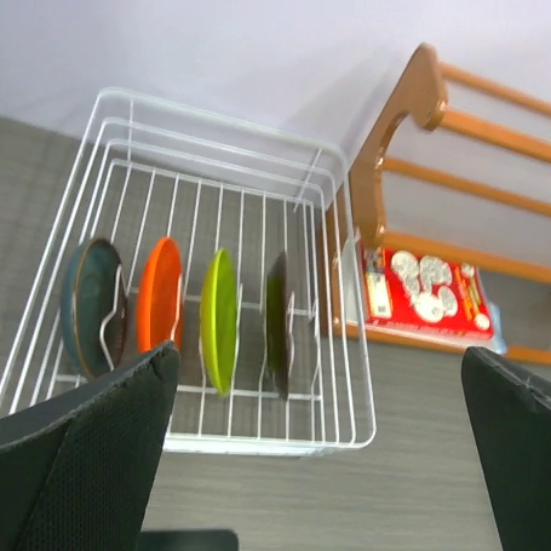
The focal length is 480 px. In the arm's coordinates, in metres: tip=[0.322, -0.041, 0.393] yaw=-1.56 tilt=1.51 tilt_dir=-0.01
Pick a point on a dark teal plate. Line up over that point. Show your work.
Dark teal plate: at (93, 291)
Spot straight below the gripper: (181, 539)
Gap right in the image ≈ -0.124 m
Gap up in the image ≈ 0.187 m
Image right, in the arm's axes = (cos(yaw), sin(yaw)) = (cos(-1.56), sin(-1.56)) = (0.011, -1.000)
Image up, in the arm's axes = (-sin(yaw), cos(yaw)) = (1.000, 0.011)
Move = gap right * image right + gap up * image up = -0.124 * (0.011, -1.000) + 0.187 * (1.000, 0.011) = (0.186, 0.126) m
Target = tip + move = (0.322, -0.041) + (0.186, 0.126) = (0.508, 0.085) m
Distance to move = sqrt(0.186^2 + 0.126^2) = 0.225 m
Lined up before moving (within 0.02 m)? 0.225 >= 0.02, so no
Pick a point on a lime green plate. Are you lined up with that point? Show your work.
Lime green plate: at (219, 293)
Spot straight below the gripper: (181, 539)
Gap right in the image ≈ -0.014 m, ignoring height (the point only appears right of the landing spot because of the viewpoint)
Gap up in the image ≈ 0.189 m
Image right, in the arm's axes = (cos(yaw), sin(yaw)) = (cos(-1.56), sin(-1.56)) = (0.011, -1.000)
Image up, in the arm's axes = (-sin(yaw), cos(yaw)) = (1.000, 0.011)
Move = gap right * image right + gap up * image up = -0.014 * (0.011, -1.000) + 0.189 * (1.000, 0.011) = (0.189, 0.016) m
Target = tip + move = (0.322, -0.041) + (0.189, 0.016) = (0.511, -0.025) m
Distance to move = sqrt(0.189^2 + 0.016^2) = 0.190 m
Lined up (within 0.02 m)? 0.190 >= 0.02, so no
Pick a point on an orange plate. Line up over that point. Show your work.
Orange plate: at (160, 302)
Spot straight below the gripper: (181, 539)
Gap right in the image ≈ -0.064 m
Gap up in the image ≈ 0.179 m
Image right, in the arm's axes = (cos(yaw), sin(yaw)) = (cos(-1.56), sin(-1.56)) = (0.011, -1.000)
Image up, in the arm's axes = (-sin(yaw), cos(yaw)) = (1.000, 0.011)
Move = gap right * image right + gap up * image up = -0.064 * (0.011, -1.000) + 0.179 * (1.000, 0.011) = (0.178, 0.066) m
Target = tip + move = (0.322, -0.041) + (0.178, 0.066) = (0.500, 0.025) m
Distance to move = sqrt(0.178^2 + 0.066^2) = 0.190 m
Lined up before moving (within 0.02 m)? 0.190 >= 0.02, so no
